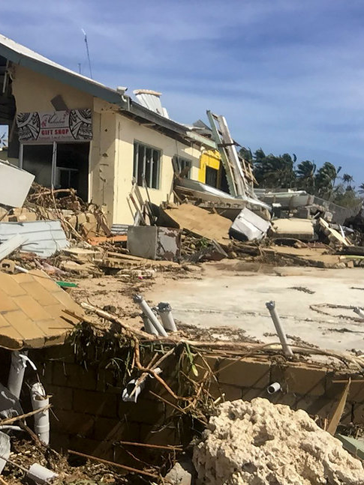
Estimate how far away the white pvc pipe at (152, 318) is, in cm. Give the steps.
Opposite edges: (135, 294), (165, 337)
Physical size ≈ 41.9 cm
Size in the image = √((165 - 135)² + (337 - 294)²) = 52 px
Focal length ≈ 460 px
Depth = focal length · physical size / size in the image = 460 · 41.9 / 52 = 370.7 cm
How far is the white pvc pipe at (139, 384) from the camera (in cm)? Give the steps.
Opposite edges: (158, 366), (127, 402)
Physical size ≈ 36.4 cm
Size in the image = √((158 - 127)² + (402 - 366)²) = 48 px
Depth = focal length · physical size / size in the image = 460 · 36.4 / 48 = 348.8 cm
